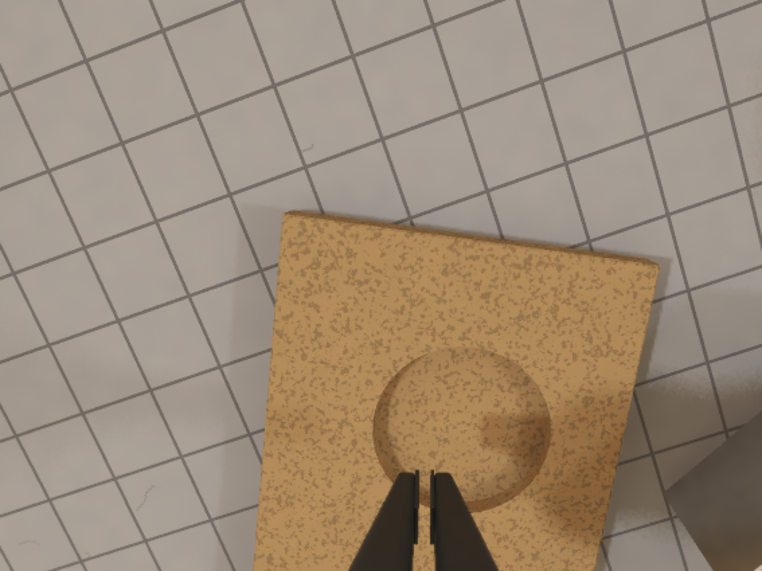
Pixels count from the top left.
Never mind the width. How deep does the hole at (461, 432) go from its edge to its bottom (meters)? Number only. 0.006
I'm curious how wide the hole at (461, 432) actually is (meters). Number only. 0.045
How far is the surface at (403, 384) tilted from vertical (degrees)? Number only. 90
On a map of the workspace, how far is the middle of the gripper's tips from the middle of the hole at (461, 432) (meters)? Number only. 0.009
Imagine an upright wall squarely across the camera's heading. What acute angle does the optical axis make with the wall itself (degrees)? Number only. 12
